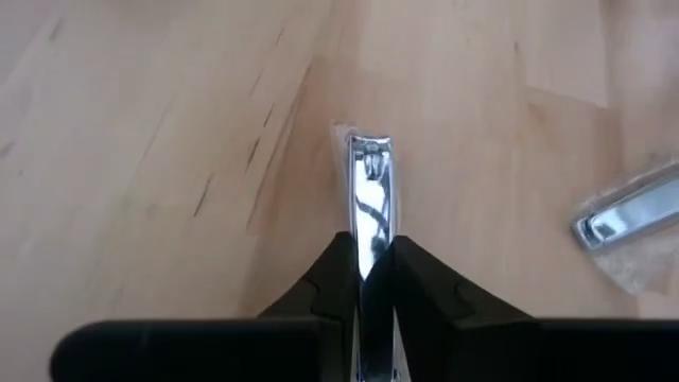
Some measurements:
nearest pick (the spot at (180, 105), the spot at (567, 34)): the spot at (180, 105)
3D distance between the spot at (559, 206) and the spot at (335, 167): 83 millimetres
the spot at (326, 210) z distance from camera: 107 millimetres
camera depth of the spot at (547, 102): 138 millimetres
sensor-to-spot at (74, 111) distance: 104 millimetres
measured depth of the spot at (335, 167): 113 millimetres
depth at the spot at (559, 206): 125 millimetres
